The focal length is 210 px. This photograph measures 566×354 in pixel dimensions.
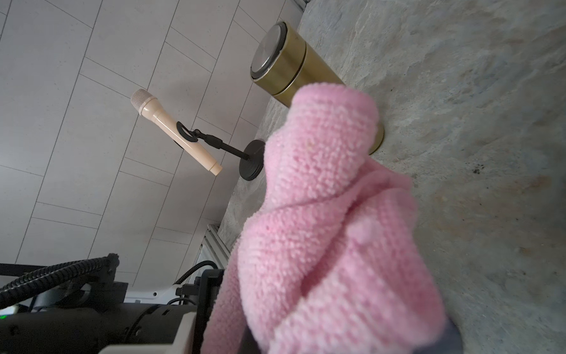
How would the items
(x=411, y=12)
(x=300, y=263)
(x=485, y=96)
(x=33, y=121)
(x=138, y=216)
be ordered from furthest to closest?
(x=138, y=216) > (x=33, y=121) > (x=411, y=12) > (x=485, y=96) > (x=300, y=263)

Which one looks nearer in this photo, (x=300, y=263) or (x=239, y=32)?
(x=300, y=263)

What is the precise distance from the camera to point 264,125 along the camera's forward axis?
0.654m

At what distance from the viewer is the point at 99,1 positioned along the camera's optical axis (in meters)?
0.462

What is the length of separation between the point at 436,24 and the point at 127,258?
0.880m

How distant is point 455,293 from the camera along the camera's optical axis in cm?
24.0

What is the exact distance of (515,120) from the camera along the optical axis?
255mm

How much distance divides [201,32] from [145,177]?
411 mm

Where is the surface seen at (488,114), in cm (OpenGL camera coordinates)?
(24.1, 6.8, -27.3)

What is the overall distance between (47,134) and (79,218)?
20.5 centimetres

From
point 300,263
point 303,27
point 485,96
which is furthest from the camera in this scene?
point 303,27

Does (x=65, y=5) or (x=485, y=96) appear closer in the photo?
(x=485, y=96)

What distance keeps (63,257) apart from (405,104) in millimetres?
854

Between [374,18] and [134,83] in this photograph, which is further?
[134,83]

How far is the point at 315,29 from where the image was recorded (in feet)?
2.006

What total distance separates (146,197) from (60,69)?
0.330 m

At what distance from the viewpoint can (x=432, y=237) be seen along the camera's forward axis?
0.892 ft

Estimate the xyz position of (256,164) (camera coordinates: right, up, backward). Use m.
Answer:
(-0.077, 0.031, -0.596)

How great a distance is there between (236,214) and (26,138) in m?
0.505

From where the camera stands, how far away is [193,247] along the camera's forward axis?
28.21 inches

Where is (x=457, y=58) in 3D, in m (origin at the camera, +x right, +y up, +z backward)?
(0.239, 0.151, -0.319)

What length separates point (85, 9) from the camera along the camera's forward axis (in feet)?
1.482

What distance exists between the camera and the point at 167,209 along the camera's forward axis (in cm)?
63.9
